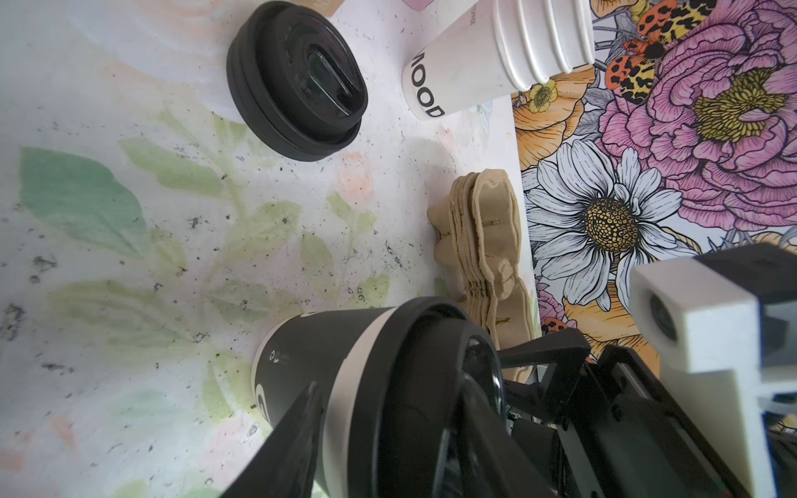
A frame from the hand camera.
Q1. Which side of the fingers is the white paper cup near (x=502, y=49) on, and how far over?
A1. Maybe 9.1 centimeters to the right.

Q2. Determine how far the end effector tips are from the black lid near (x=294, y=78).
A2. The black lid near (x=294, y=78) is 16.3 centimeters away.

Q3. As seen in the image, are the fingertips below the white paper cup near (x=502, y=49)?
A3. Yes.

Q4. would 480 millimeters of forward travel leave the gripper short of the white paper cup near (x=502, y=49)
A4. no

